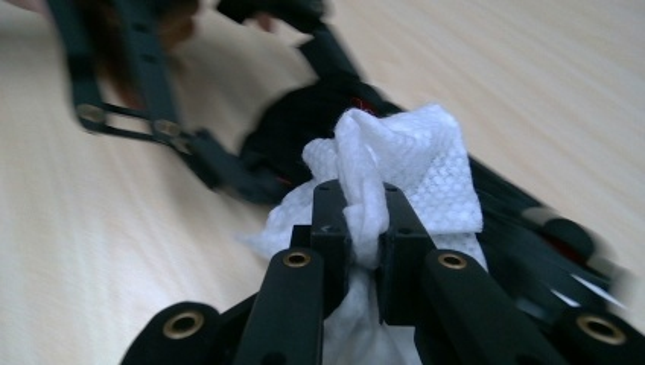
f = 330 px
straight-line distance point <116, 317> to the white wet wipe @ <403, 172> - 115mm
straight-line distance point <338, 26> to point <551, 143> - 158mm
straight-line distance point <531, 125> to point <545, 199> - 54mm
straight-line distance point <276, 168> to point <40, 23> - 208mm
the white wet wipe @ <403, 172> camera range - 99mm
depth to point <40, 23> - 215mm
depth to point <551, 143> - 187mm
